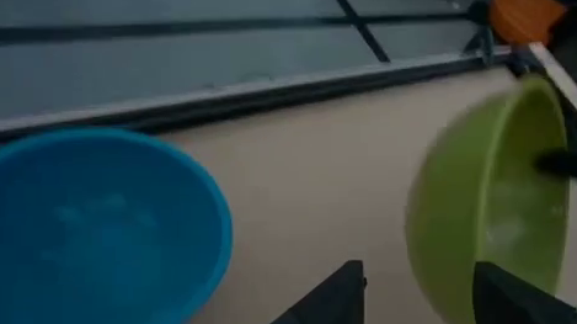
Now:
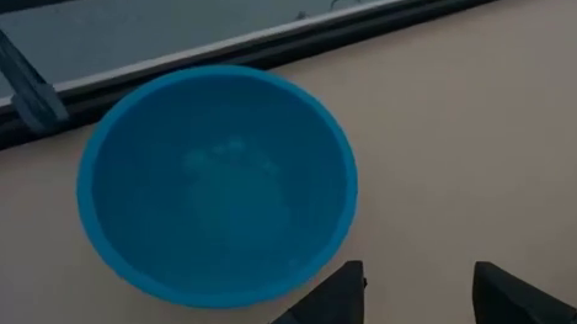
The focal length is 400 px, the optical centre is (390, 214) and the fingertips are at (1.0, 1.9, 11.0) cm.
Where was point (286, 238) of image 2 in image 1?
[159, 289]
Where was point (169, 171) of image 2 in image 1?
[33, 225]
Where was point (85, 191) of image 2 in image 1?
out of view
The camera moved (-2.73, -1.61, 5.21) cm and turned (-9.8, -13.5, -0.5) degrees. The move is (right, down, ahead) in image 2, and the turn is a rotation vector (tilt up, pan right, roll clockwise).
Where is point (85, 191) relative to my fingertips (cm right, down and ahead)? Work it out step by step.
Same point in image 1: out of view, so can't triangulate
Depth by eye ≈ 21.2 cm
Right of the camera ≈ -16.4 cm
Down from the camera ≈ -1.3 cm
From the fingertips = (right, down, depth) - fingertips = (-16.4, -1.3, 21.2) - (1.0, 1.9, 11.0) = (-17.4, -3.2, 10.2) cm
Between the fingers? no
